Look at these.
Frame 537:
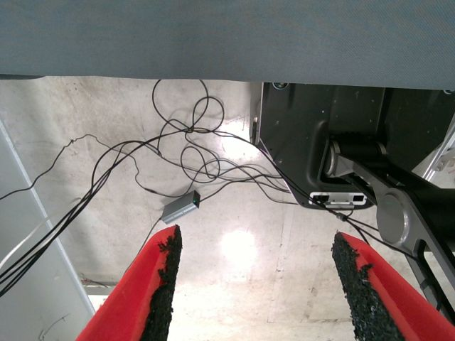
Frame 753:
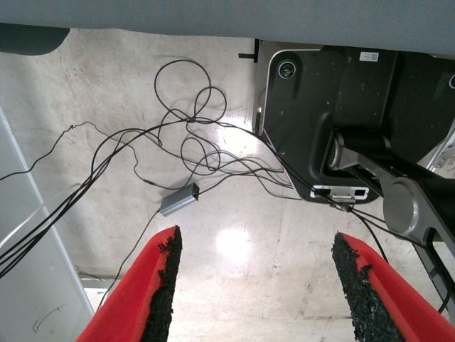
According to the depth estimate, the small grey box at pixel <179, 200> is 133.2 centimeters from the camera.
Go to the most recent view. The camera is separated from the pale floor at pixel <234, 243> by 165.4 centimeters.
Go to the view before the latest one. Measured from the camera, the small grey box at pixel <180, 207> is 135.7 centimeters away.
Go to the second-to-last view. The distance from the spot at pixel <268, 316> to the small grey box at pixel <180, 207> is 135.4 centimeters.
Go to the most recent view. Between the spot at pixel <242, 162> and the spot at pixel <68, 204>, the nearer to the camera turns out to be the spot at pixel <68, 204>.
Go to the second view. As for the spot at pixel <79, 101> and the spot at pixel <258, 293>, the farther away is the spot at pixel <258, 293>.
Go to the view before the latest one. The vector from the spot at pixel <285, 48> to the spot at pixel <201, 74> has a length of 6.6 centimeters.
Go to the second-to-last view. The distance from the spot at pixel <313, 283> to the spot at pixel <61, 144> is 173.5 centimeters.
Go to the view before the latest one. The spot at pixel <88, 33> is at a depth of 19.5 centimeters.
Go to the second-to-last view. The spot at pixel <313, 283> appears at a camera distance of 190.0 centimeters.
